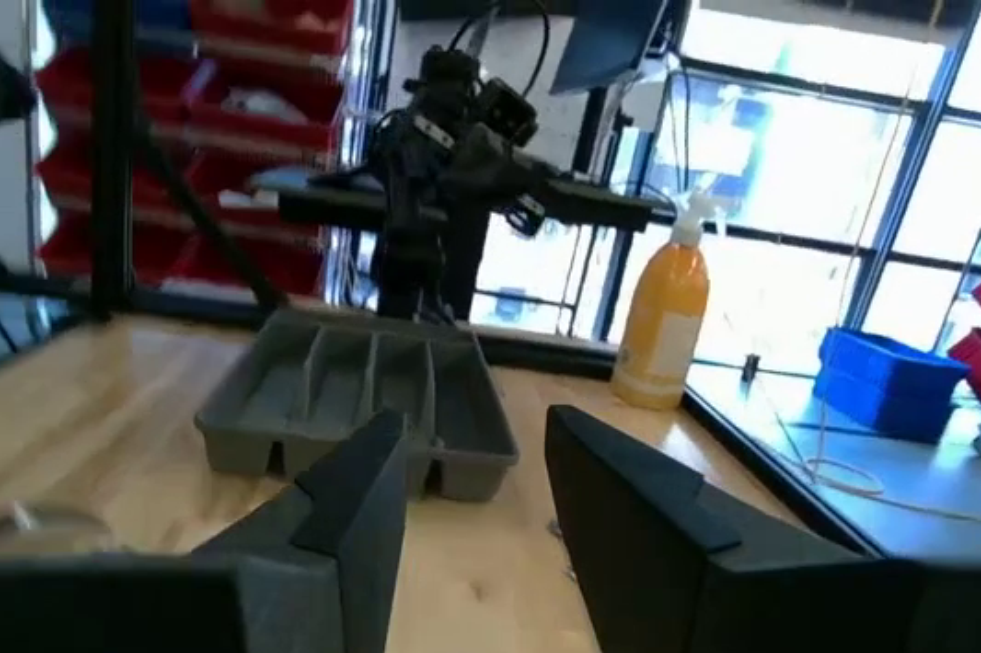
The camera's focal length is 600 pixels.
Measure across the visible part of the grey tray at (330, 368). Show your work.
Actual size ≈ 24.4 cm
Edge pixels: (221, 385), (505, 419)
Size in the image = √((505 - 221)² + (419 - 385)²) = 286 px
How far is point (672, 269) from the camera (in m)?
0.689
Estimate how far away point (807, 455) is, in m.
2.743
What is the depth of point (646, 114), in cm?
340.8
